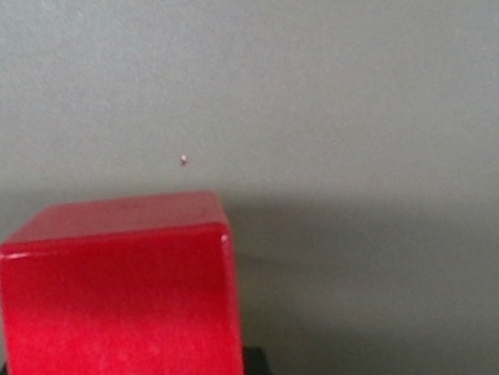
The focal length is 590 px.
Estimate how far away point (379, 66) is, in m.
0.235
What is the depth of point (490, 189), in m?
0.240
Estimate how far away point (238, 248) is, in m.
0.237
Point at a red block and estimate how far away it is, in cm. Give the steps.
Location: (119, 301)
Opposite edges: (6, 342), (237, 319)
Apparent size = √((237 - 6)² + (342 - 319)²) = 232 px
Physical size ≈ 4.9 cm
Depth = focal length · physical size / apparent size = 590 · 4.9 / 232 = 12.5 cm
